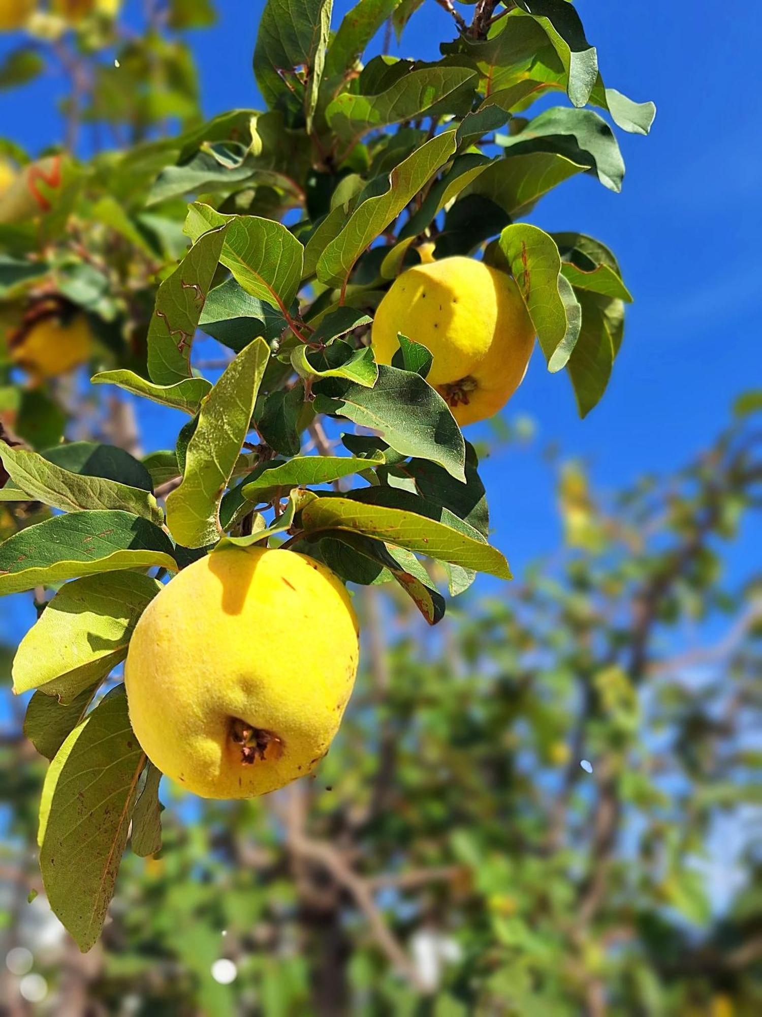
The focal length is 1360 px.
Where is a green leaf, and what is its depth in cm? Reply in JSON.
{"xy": [89, 815], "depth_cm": 46.0}
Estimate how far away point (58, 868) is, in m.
0.452
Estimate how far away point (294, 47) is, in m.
0.584
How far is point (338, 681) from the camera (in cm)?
42.2
